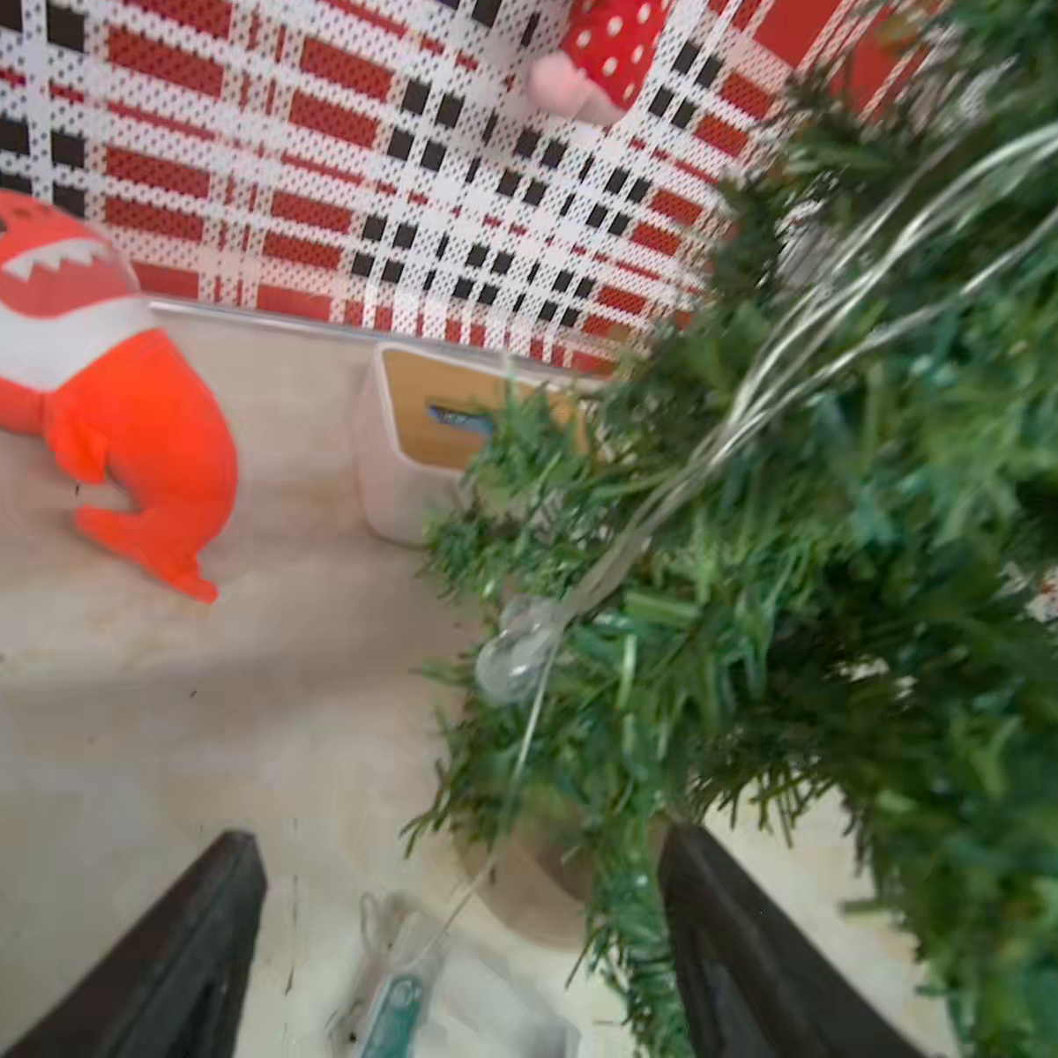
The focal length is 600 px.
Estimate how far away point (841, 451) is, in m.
0.112
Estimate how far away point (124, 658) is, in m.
0.266
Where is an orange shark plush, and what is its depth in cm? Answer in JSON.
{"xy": [6, 306], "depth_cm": 26.0}
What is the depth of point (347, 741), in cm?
28.4
